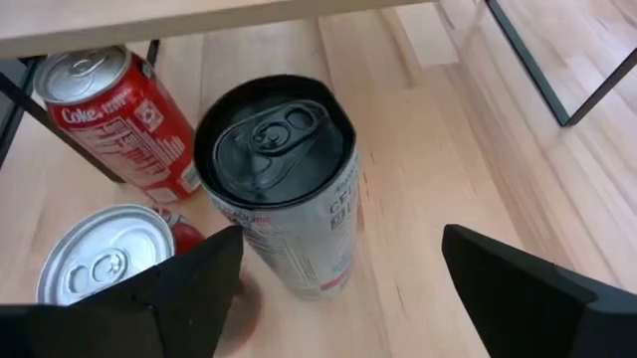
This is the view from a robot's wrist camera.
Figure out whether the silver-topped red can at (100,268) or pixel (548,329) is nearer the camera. pixel (548,329)
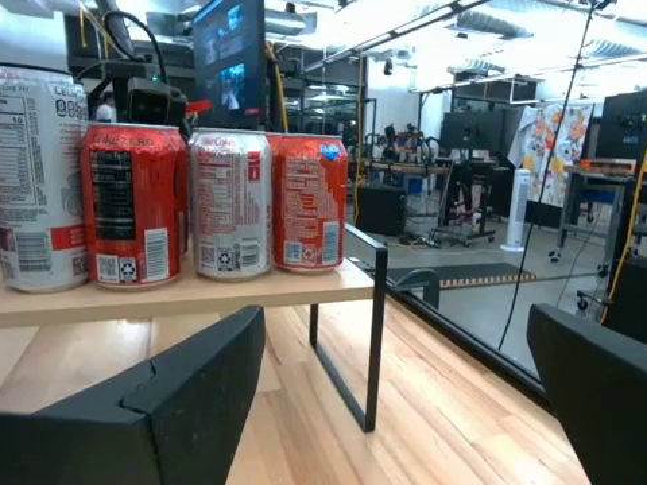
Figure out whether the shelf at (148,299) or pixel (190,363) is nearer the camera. pixel (190,363)
